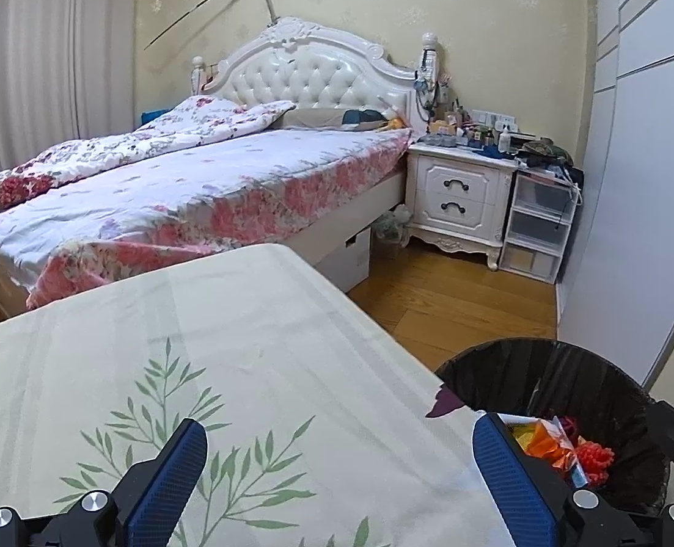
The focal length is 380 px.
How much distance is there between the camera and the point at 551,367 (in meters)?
0.386

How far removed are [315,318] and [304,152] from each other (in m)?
1.041

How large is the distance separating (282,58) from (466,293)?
1.922 metres

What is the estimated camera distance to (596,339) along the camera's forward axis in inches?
31.29

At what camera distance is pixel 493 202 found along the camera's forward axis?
1695 millimetres

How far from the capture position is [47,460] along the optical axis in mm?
173

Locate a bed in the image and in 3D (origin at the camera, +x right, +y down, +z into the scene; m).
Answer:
(187, 188), at (-0.345, -0.205, 0.816)

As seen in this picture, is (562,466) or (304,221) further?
(304,221)

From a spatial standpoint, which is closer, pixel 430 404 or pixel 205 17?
pixel 430 404

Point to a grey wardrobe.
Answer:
(658, 158)

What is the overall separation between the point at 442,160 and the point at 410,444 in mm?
1713

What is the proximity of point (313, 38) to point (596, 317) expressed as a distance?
2.238 meters

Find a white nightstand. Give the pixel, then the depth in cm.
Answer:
[462,195], 174.8 cm

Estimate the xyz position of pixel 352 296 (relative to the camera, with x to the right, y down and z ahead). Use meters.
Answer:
(0.064, 0.095, 1.568)

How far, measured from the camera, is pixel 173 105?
2863 millimetres

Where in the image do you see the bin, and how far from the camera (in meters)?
[578, 378], 0.368 meters

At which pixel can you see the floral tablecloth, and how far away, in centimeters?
[212, 341], 29.5 centimeters

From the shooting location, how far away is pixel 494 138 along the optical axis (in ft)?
5.876

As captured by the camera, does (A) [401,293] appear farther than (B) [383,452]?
Yes

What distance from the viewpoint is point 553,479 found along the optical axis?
0.069 metres

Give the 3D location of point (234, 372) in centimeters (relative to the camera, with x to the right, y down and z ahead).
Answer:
(-7.6, 7.1, 26.2)

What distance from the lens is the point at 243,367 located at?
26.7 cm
